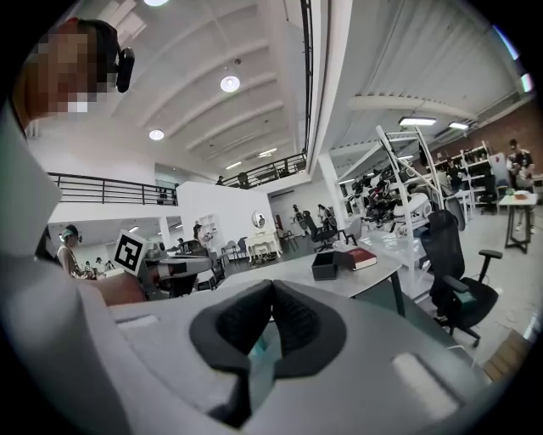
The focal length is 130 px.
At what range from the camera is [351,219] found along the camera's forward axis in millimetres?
2684

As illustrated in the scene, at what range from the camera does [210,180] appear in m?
8.063

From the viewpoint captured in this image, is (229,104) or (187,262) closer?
(187,262)

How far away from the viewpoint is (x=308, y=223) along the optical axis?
3.266 m

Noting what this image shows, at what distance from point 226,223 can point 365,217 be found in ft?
13.789

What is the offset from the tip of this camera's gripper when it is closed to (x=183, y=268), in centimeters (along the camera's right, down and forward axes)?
(-15.6, 4.4, 9.4)

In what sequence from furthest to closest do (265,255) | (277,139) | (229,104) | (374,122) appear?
(277,139) > (229,104) > (265,255) > (374,122)

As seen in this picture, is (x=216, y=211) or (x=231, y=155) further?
(x=231, y=155)

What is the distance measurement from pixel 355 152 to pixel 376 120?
1.396 metres

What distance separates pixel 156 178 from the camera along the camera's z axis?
4804 millimetres

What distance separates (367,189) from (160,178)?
7.877 meters

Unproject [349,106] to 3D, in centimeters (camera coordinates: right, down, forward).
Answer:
(111.1, -157.8, 132.7)

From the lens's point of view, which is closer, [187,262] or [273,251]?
[187,262]

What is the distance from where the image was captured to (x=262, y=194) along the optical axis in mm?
4342

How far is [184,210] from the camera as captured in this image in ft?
16.248

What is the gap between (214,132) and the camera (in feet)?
18.863

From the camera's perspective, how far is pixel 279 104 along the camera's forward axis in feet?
16.603

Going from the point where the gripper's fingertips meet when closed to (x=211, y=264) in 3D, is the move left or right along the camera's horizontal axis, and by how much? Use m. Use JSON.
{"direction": "left", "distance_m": 0.112}

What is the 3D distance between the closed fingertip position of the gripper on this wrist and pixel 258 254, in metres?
4.235

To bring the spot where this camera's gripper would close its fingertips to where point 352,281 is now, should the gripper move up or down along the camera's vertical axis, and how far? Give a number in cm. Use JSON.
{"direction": "down", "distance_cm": 27.4}

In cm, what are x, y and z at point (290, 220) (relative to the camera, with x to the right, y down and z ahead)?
(90.2, 18.0, 602.8)

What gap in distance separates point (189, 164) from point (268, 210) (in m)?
5.758

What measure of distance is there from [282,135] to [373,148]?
25.061 feet

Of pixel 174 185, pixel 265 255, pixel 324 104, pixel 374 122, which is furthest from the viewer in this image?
pixel 174 185

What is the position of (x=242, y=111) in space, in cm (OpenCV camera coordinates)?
(-141.2, -504.6, 506.5)

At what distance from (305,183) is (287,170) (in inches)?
41.94

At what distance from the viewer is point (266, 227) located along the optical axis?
4280 mm
